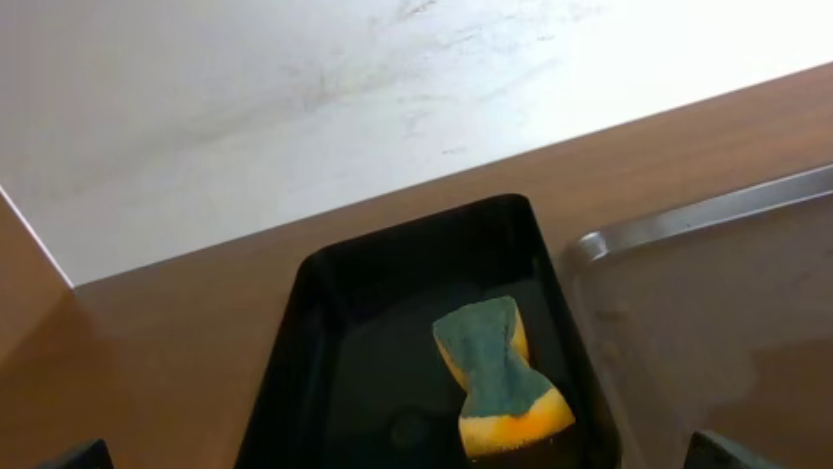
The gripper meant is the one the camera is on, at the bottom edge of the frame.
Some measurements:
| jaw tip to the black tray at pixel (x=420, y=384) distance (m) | 0.269 |
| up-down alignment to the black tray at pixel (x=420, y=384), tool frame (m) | 0.155 down |
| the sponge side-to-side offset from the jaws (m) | 0.049 right |
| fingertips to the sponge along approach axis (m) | 0.175 |
